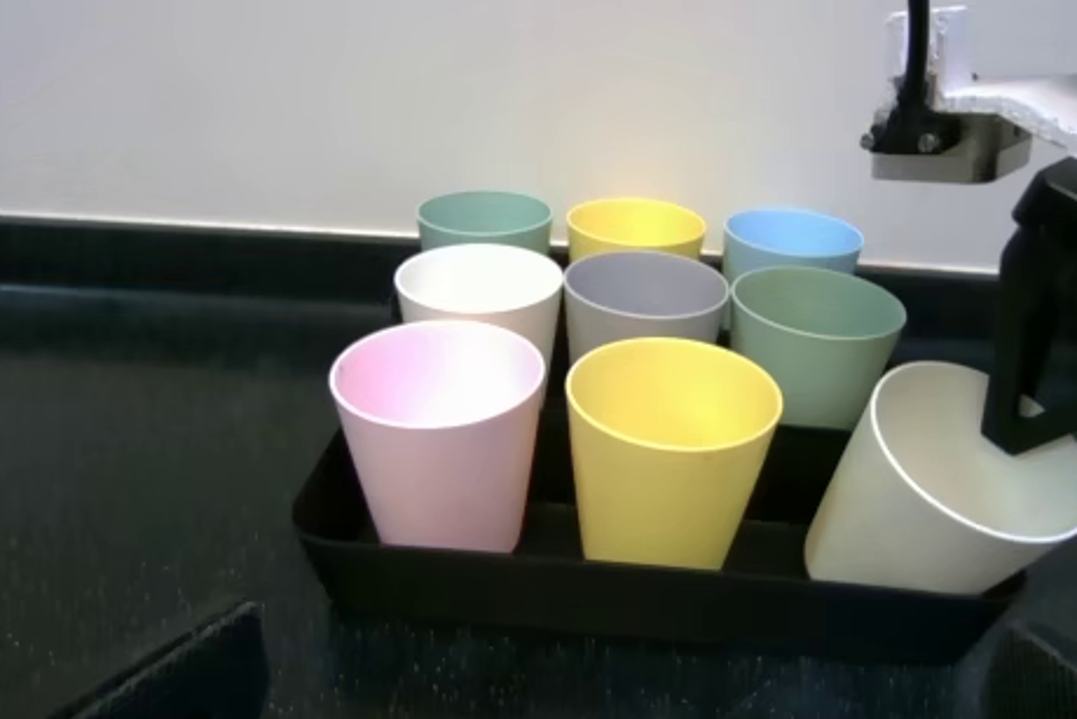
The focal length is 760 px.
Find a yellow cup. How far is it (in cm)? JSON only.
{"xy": [677, 401], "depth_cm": 30.9}
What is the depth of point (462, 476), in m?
0.260
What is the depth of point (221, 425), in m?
0.389
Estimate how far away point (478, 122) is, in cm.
44.9
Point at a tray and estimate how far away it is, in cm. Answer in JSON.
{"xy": [750, 605], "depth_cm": 26.3}
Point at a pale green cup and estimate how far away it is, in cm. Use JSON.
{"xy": [848, 317], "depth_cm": 36.3}
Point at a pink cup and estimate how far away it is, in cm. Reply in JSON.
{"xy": [438, 396], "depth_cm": 29.7}
